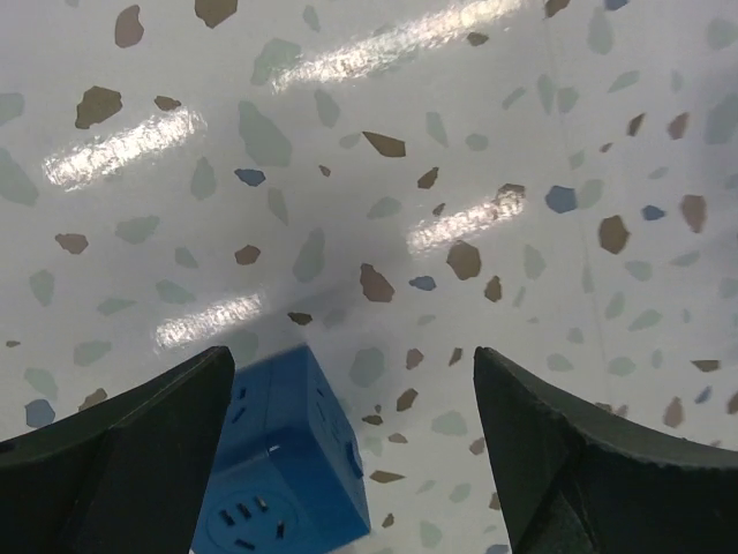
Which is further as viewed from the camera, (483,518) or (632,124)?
(483,518)

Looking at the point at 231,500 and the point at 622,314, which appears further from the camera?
the point at 622,314

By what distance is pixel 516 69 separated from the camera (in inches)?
6.83

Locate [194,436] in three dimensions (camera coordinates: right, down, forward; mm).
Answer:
(-47, 40, 115)

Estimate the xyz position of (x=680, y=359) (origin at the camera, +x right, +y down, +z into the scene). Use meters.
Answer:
(0.161, 0.042, 0.236)

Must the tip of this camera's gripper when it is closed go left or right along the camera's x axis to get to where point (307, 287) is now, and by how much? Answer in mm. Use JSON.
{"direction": "left", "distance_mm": 21}

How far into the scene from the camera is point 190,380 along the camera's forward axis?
11.3 cm

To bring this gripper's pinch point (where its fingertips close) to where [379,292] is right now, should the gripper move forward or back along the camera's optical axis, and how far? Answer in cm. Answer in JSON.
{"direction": "forward", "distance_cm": 4.9}

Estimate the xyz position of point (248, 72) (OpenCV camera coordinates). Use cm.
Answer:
(-4.6, -7.5, 16.1)

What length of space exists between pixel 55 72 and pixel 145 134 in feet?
0.11

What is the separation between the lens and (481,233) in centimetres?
19.5

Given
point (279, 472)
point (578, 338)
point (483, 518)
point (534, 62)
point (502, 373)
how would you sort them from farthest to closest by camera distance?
point (483, 518), point (578, 338), point (534, 62), point (279, 472), point (502, 373)

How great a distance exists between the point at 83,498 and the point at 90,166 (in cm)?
13.4

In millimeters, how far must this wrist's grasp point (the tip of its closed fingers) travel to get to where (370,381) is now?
68

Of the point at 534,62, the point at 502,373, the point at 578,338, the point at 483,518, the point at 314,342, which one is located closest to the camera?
the point at 502,373

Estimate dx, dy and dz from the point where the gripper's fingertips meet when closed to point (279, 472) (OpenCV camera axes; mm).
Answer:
(-24, 40, 1)

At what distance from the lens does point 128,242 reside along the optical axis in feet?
0.57

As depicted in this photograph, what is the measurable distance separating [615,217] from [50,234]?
9.24 inches

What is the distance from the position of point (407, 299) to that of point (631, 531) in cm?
14.4

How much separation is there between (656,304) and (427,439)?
0.436 feet

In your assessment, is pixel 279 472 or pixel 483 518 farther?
pixel 483 518

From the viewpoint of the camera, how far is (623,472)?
6.1cm

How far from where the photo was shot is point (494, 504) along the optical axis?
25.2 cm

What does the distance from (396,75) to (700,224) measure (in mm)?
159

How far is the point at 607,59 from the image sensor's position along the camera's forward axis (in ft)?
0.58

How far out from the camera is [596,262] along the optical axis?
208 millimetres

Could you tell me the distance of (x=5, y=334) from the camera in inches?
7.08
